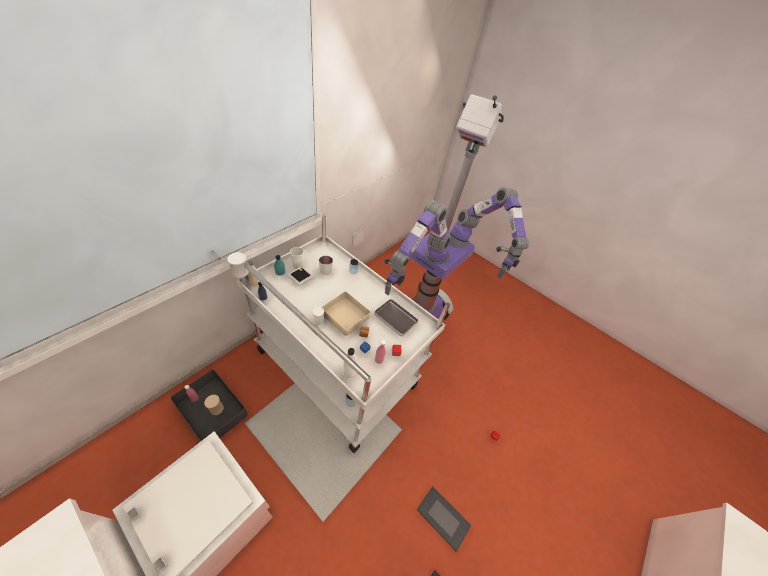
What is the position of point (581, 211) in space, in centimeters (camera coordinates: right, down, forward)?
(171.0, -66.3, 278.2)

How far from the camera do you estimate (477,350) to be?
2841mm

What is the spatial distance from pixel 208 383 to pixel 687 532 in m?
3.127

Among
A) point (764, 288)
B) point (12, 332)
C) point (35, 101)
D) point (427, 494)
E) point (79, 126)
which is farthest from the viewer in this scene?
point (764, 288)

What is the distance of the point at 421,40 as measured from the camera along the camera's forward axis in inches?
85.94

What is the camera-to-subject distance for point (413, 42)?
2.139 metres

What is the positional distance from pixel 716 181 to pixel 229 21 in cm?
297.9

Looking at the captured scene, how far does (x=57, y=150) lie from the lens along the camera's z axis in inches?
43.73

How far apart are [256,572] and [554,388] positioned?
95.12 inches

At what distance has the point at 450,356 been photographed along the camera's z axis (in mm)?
2763

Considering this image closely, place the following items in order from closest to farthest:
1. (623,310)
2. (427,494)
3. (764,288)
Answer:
1. (427,494)
2. (764,288)
3. (623,310)

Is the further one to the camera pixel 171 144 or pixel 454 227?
pixel 454 227

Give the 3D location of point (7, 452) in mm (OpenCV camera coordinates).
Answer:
(-1948, 851, 1662)

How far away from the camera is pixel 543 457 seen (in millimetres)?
2299

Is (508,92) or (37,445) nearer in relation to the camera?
(37,445)

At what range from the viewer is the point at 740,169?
6.707ft

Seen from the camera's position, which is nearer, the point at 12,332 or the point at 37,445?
the point at 12,332

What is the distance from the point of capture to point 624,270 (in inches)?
109.65

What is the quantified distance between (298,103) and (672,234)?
9.194 feet

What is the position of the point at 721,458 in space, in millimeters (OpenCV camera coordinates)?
(2596, 1311, 2470)

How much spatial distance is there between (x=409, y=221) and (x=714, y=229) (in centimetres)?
248.1

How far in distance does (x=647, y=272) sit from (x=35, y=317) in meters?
3.900

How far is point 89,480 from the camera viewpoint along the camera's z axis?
1872 millimetres
